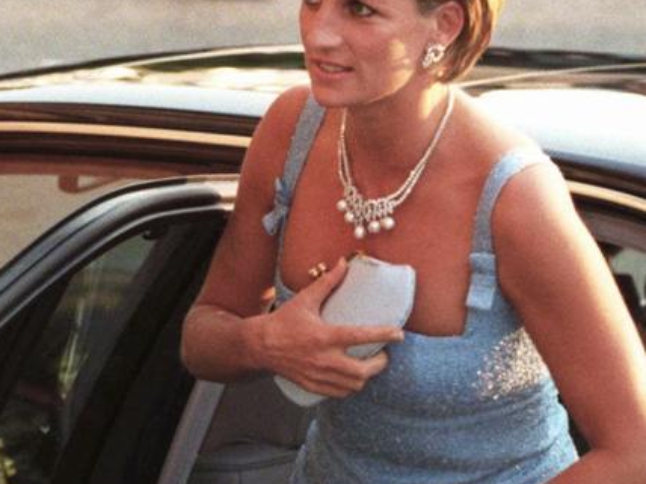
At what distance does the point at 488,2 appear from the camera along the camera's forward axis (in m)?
4.24

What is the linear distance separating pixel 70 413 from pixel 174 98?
18.4 inches

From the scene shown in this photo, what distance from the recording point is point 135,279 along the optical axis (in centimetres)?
530

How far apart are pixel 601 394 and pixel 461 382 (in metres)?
0.19

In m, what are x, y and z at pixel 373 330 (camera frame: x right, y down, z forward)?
(0.05, 0.09, 4.18)

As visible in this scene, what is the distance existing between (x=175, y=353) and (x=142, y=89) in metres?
0.53

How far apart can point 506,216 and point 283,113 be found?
51cm

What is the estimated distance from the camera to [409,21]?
13.8 ft

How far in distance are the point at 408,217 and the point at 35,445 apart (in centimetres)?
112

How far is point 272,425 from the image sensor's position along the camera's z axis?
5483mm

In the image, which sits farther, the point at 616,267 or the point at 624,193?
the point at 616,267

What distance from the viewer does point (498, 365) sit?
4262mm

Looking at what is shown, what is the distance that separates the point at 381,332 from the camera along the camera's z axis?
4.18 m

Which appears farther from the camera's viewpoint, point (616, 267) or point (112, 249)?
point (616, 267)

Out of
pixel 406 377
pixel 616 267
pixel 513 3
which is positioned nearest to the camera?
pixel 406 377

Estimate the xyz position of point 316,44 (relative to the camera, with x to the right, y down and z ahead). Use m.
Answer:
(-0.01, -0.19, 4.22)

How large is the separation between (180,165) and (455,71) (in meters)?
1.07

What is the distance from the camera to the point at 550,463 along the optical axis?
4.40 m

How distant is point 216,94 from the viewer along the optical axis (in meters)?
5.53

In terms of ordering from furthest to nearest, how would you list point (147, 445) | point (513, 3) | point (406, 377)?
point (513, 3)
point (147, 445)
point (406, 377)

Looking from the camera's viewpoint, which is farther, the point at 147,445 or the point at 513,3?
the point at 513,3

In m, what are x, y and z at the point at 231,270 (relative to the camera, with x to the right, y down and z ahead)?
(-0.10, 0.03, 4.65)

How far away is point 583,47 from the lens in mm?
20172
